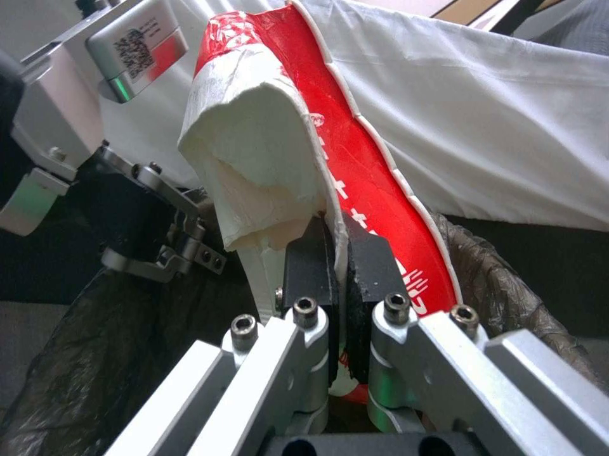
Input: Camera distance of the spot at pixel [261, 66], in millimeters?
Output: It's about 125 millimeters away.
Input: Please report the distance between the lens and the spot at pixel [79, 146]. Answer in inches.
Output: Looks like 6.4 inches.
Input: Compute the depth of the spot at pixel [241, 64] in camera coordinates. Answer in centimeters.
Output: It's 13.0 centimeters away.
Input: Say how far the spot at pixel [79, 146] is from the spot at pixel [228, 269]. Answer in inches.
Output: ~4.9 inches
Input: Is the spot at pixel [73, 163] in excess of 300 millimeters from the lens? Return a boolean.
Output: False
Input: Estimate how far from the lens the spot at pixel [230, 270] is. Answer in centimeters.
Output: About 25.7 centimeters.
